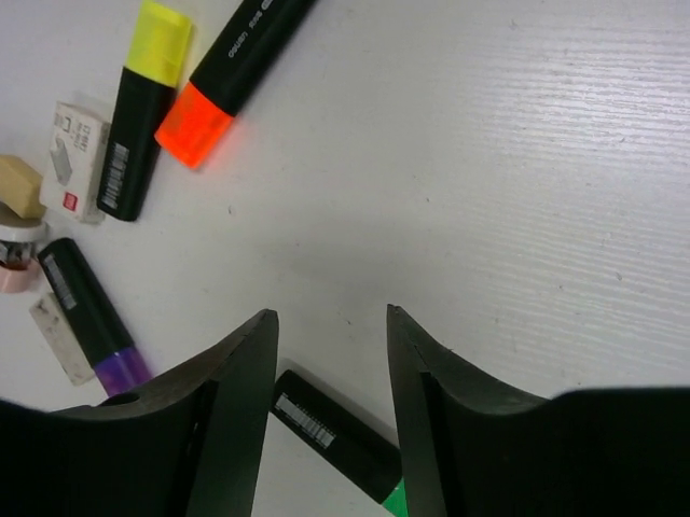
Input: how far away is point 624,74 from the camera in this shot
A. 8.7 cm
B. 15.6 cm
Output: B.
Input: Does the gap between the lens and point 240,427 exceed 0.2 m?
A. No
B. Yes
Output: A.
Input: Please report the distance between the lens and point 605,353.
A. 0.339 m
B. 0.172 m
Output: B.
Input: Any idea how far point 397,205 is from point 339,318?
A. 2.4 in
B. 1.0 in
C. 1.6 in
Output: A.
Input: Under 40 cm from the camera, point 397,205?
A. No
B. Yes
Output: B.
